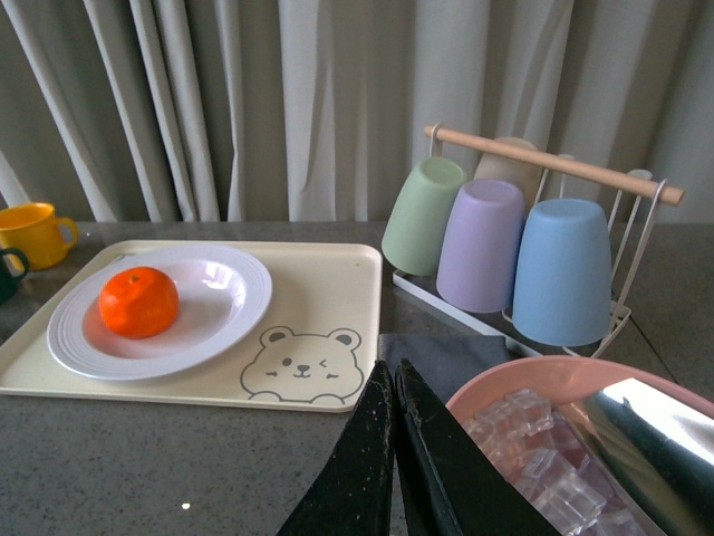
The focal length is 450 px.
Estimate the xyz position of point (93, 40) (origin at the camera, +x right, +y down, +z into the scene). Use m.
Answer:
(-0.342, -0.301, 0.569)

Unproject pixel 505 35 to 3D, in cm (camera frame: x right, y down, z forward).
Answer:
(17.3, -27.6, 51.2)

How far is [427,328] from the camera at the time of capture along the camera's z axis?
464 mm

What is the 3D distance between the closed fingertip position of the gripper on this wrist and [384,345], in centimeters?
32.6

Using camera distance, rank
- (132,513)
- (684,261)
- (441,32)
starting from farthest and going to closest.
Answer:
1. (684,261)
2. (441,32)
3. (132,513)

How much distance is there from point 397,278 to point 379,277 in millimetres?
22

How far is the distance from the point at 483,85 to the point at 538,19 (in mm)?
86

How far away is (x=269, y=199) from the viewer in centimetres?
67.9

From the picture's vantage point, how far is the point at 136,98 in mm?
589

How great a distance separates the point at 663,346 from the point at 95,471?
521mm

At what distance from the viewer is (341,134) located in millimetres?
589

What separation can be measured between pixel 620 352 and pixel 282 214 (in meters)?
0.49

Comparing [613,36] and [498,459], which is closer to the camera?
[498,459]

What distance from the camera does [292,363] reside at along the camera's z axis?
1.392 feet

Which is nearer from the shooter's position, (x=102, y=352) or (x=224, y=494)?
(x=224, y=494)

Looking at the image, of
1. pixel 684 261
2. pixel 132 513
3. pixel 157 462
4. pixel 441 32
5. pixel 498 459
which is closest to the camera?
pixel 498 459

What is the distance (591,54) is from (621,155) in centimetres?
15.6

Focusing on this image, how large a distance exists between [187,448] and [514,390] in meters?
0.25

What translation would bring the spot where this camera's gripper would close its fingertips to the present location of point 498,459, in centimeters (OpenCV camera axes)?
(7.9, 9.2, 17.1)

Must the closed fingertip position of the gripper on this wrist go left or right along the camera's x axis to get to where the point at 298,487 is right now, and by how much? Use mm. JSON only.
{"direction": "left", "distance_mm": 50}

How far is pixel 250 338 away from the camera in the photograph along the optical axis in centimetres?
45.7

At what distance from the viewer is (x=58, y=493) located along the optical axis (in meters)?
0.32

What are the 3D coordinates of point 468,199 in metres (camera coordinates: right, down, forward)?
(0.091, -0.061, 0.366)

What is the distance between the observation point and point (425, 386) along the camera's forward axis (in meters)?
0.09

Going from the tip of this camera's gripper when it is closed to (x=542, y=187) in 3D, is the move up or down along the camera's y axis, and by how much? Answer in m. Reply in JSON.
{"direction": "up", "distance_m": 0.108}

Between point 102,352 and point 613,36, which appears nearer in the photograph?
point 102,352

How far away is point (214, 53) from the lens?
0.56 meters
